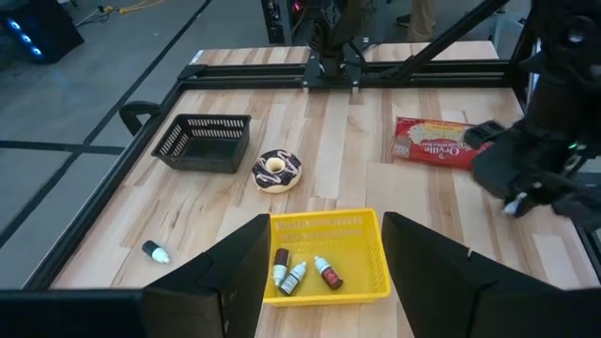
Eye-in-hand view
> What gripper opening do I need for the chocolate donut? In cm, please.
roughly 8.0 cm
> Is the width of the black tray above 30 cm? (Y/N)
N
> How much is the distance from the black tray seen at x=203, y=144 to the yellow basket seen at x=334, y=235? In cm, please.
roughly 33.2 cm
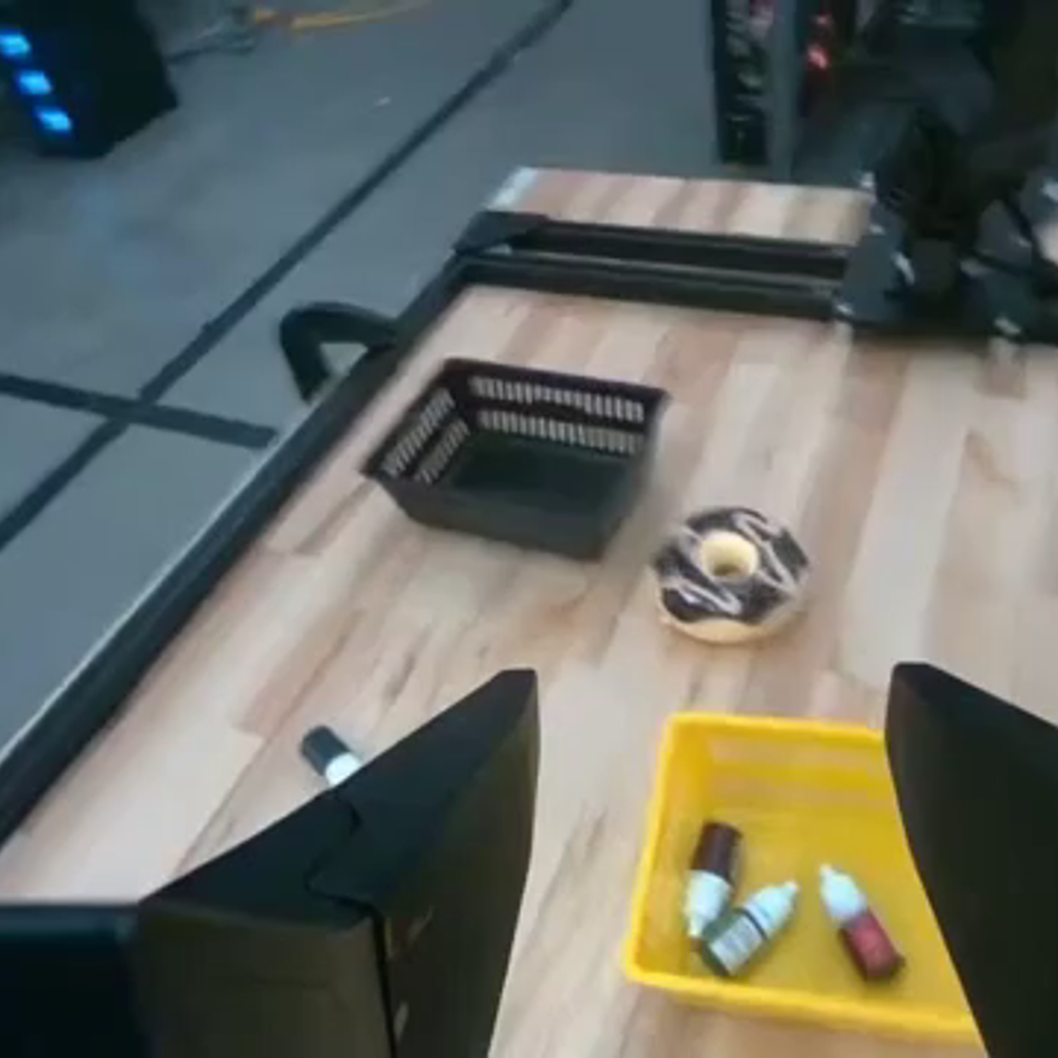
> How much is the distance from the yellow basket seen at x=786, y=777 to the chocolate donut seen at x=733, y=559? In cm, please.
roughly 13.1 cm
